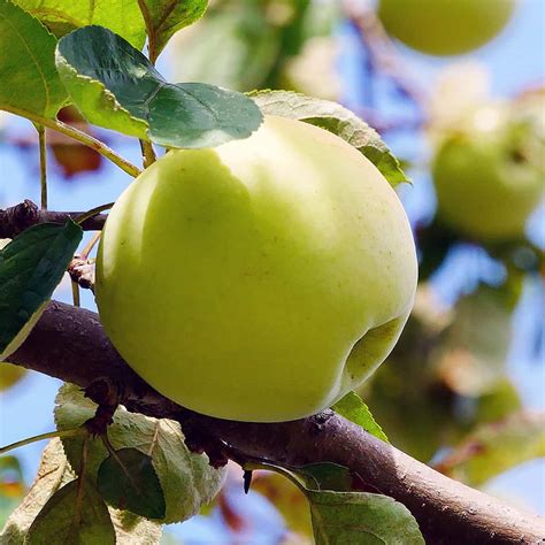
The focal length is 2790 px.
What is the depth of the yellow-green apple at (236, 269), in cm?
62.2
